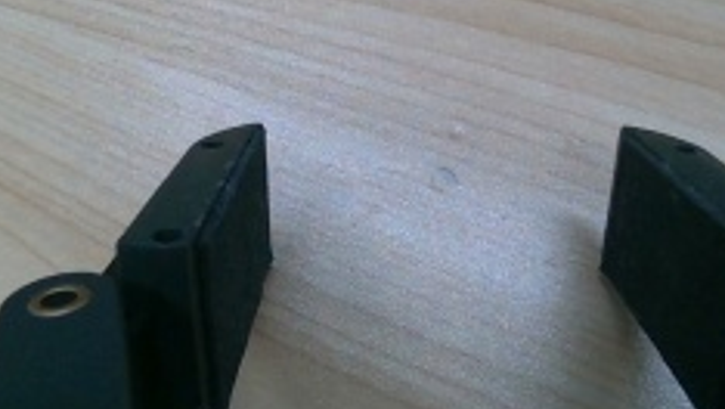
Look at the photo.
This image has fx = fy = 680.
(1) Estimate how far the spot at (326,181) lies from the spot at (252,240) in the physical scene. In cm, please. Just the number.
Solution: 3.4
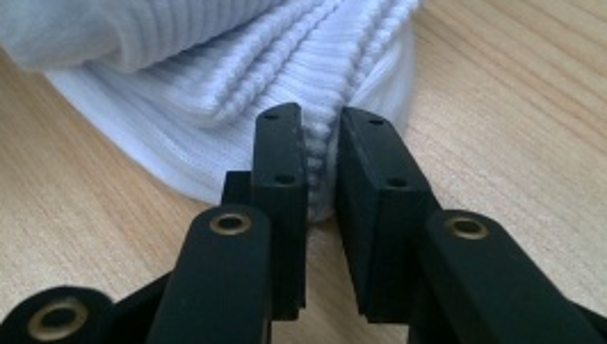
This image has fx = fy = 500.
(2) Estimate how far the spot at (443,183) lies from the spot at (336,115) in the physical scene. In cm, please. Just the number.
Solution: 3.5
